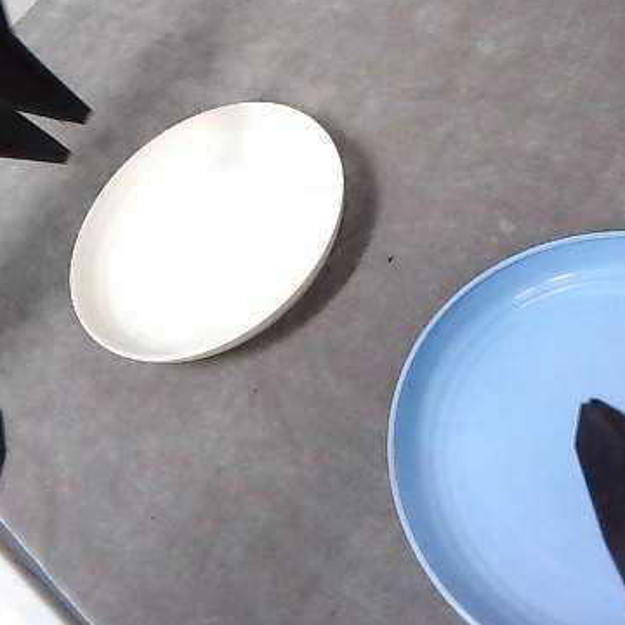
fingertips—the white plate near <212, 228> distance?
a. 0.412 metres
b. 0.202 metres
a

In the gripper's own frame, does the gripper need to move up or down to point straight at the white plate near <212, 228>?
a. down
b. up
a

